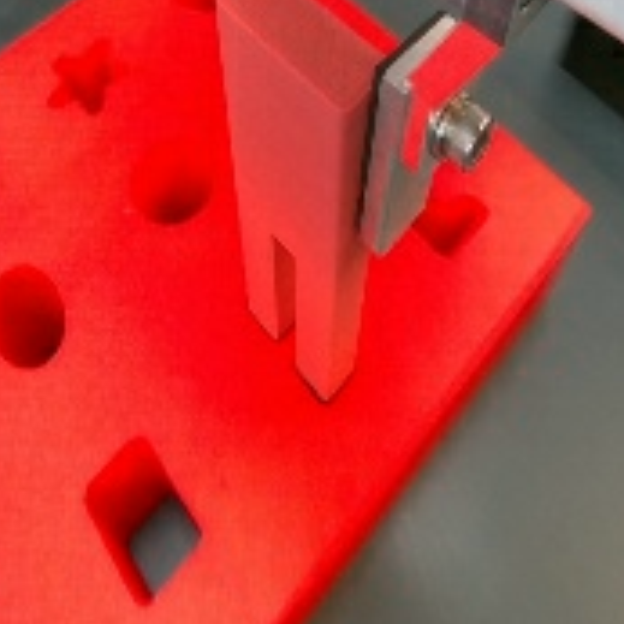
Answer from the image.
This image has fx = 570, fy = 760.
How much distance separates the camera from the spot at 535,182?
[A] 17in
[B] 9in
B
Which would the camera see as farther away: the spot at 571,492 or the spot at 99,412?
[A] the spot at 571,492
[B] the spot at 99,412
A
Estimate depth: the spot at 95,91.
[A] 10in
[B] 5in
A
Okay, the spot at 441,560 versus the spot at 550,45: which one's closer to the camera?
[A] the spot at 550,45
[B] the spot at 441,560
B
I need to know if the spot at 102,52 is closer than 16in to the camera.
[A] Yes
[B] No
A
How far is it from the spot at 535,182 over to the spot at 99,412?
[A] 3in
[B] 7in
[C] 15in
[D] 33in
B
